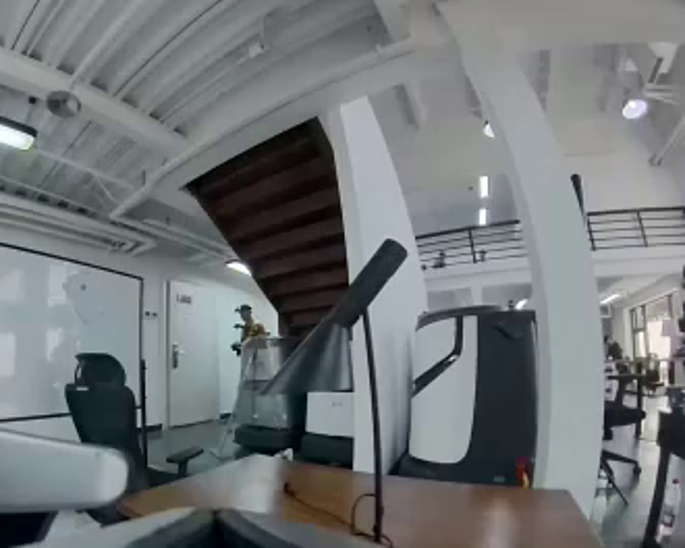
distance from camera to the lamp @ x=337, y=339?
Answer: 19.0 in
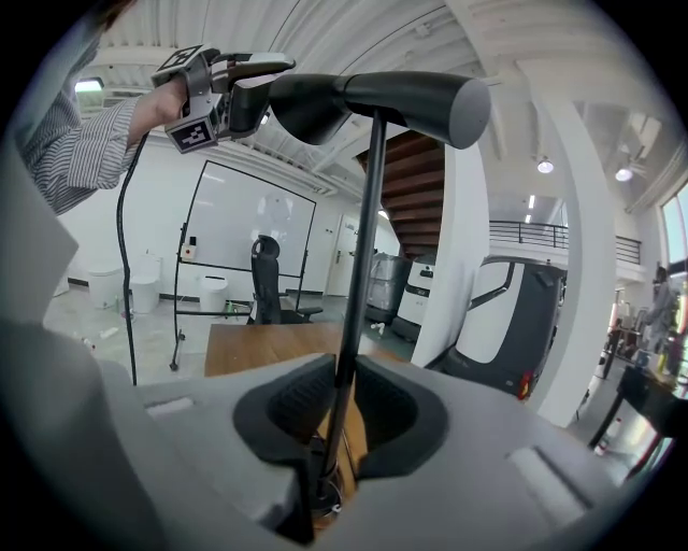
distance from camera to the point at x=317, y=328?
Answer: 28.1 in
